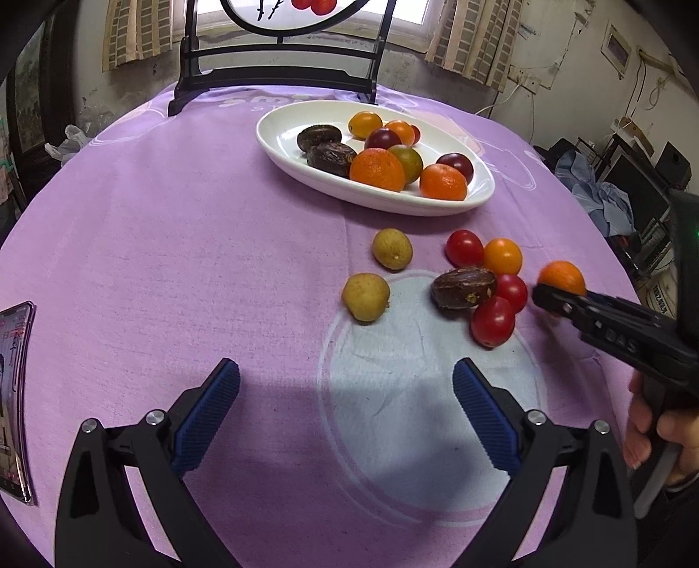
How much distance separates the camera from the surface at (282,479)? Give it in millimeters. 96
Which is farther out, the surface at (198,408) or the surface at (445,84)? surface at (445,84)
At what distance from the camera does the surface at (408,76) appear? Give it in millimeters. 815
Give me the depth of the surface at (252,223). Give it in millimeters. 183
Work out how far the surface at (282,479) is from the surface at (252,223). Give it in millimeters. 163
